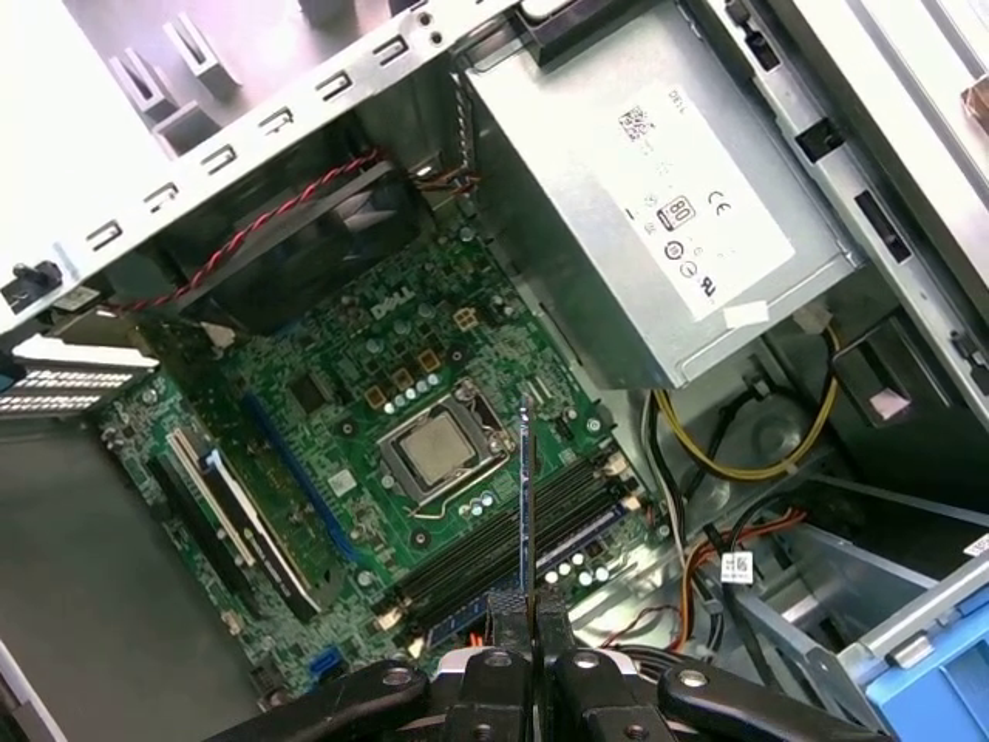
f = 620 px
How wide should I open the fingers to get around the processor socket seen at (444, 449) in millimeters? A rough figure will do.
approx. 48 mm
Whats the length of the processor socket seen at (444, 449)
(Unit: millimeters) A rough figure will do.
approx. 67 mm
